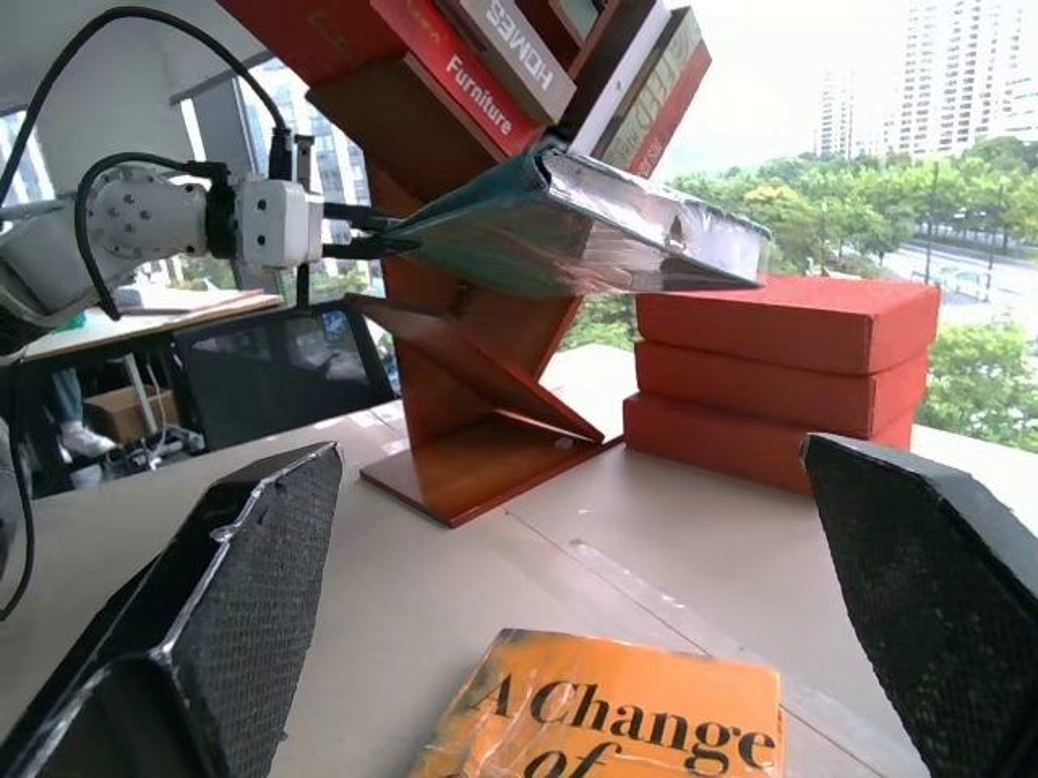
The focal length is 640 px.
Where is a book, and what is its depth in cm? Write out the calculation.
Position in the image: (553, 704)
Edge pixels: (451, 703), (777, 703)
Size in pixels = 777 - 451 = 326 px
Actual size ≈ 14.5 cm
Distance = focal length * actual size / size in pixels = 640 * 14.5 / 326 = 28.5 cm
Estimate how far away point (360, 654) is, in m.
0.371
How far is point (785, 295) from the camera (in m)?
0.521
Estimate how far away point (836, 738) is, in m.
0.283
